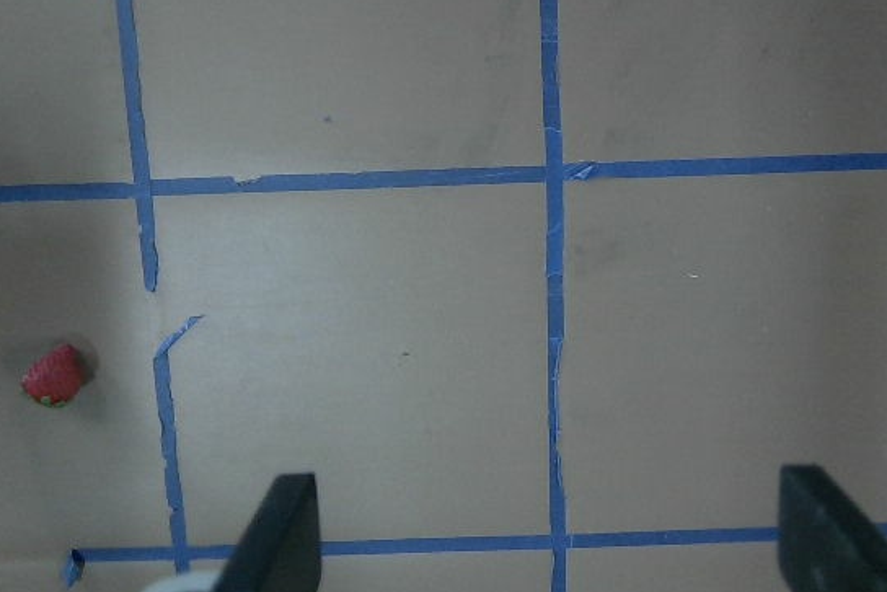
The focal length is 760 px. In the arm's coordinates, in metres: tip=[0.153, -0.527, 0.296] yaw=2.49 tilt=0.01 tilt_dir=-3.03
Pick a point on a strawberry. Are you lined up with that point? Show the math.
Strawberry: at (54, 379)
Going straight down, the gripper lands at: (508, 262)
Gap right in the picture ≈ -0.269 m
Gap up in the picture ≈ -0.060 m
Picture right, in the arm's axes = (cos(yaw), sin(yaw)) = (cos(2.49), sin(2.49)) = (-0.795, 0.606)
Picture up, in the arm's axes = (-sin(yaw), cos(yaw)) = (-0.606, -0.795)
Move = gap right × picture right + gap up × picture up = -0.269 × (-0.795, 0.606) + (-0.060) × (-0.606, -0.795) = (0.250, -0.115) m
Target = tip + move = (0.153, -0.527) + (0.250, -0.115) = (0.403, -0.642) m
Length of the move = √(0.250² + (-0.115)²) = 0.275 m
Lined up (within 0.02 m)? 0.275 ≥ 0.02, so no
